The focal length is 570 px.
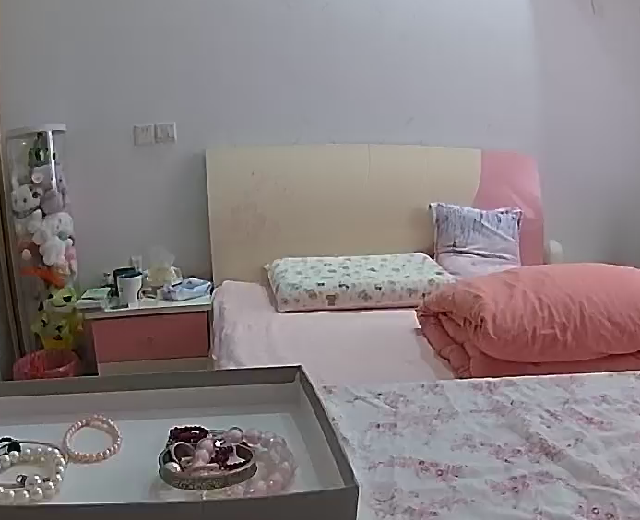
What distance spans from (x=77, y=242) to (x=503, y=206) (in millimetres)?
1816

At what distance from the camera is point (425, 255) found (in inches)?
90.37

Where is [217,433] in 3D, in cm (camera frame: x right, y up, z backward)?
(-7.3, -12.4, -39.1)

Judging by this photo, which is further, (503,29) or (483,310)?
(503,29)

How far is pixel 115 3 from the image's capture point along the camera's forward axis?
210.2 centimetres

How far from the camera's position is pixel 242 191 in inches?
88.02

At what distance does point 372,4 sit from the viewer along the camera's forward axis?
7.521 ft

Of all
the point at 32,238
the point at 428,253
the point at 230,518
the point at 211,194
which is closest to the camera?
the point at 230,518

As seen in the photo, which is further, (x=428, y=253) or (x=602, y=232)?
(x=602, y=232)

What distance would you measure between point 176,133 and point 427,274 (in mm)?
1118

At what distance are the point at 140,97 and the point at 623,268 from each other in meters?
1.841

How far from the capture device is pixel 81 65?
2110 mm

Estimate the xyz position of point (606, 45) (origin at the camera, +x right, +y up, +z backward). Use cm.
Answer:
(149.4, 114.7, -251.4)

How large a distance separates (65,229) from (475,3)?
203.0 cm

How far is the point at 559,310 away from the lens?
124.2cm

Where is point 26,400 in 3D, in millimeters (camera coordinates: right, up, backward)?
(-253, -116, -434)

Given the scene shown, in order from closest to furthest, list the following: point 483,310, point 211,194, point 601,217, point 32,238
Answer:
point 483,310, point 32,238, point 211,194, point 601,217

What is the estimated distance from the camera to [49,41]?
6.789 ft

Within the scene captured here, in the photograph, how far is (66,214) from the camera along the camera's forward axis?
2.043 metres

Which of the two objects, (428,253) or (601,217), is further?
(601,217)

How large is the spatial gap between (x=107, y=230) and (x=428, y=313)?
133.8cm

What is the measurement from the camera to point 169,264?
2.193 metres

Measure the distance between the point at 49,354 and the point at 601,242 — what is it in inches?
101.82
